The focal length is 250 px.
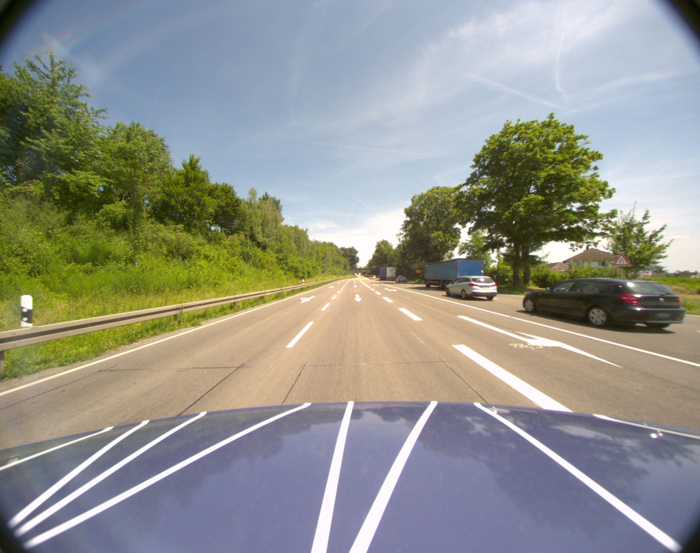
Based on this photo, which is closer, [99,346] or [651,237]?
[99,346]

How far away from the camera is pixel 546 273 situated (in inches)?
1308

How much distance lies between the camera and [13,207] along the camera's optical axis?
13387 millimetres

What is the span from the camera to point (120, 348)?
6070 millimetres

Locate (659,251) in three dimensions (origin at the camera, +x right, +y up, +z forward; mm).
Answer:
(21504, 1938, 17175)

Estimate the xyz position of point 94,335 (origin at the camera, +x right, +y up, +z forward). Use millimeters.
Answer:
(-5607, -1223, 5373)

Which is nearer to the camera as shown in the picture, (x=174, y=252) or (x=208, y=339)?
(x=208, y=339)

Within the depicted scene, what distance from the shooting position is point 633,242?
61.4 feet

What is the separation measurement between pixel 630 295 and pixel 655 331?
6.84 ft

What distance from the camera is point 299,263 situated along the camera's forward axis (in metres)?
46.8

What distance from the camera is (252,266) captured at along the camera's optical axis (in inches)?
1313

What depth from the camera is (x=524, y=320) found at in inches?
332

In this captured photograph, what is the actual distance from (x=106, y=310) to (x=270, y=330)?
5.93 metres

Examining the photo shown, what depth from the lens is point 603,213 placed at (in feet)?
66.5

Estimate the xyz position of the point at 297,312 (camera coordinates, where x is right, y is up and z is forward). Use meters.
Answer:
(-2.57, -1.59, 11.76)

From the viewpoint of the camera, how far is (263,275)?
27.7 m

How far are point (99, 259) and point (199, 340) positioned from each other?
510 inches

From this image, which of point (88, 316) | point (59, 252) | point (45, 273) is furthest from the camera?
point (59, 252)

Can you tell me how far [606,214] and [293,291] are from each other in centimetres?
2776

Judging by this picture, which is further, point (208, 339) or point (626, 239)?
point (626, 239)

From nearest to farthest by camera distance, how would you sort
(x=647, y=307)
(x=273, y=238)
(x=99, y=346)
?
1. (x=647, y=307)
2. (x=99, y=346)
3. (x=273, y=238)

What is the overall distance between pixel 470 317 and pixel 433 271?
2211cm

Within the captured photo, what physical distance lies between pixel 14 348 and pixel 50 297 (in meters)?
9.00
